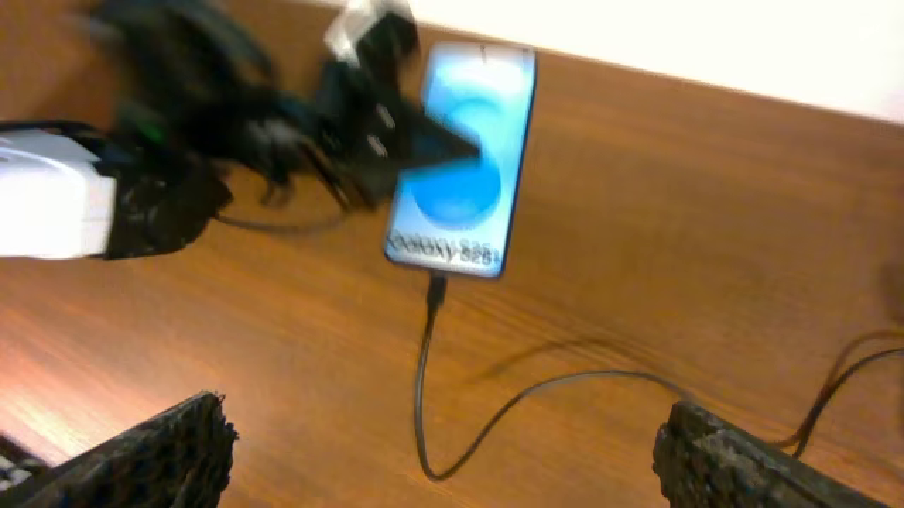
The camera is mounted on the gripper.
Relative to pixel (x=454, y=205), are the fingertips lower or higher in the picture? lower
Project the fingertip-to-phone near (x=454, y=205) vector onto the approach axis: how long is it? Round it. 8 in
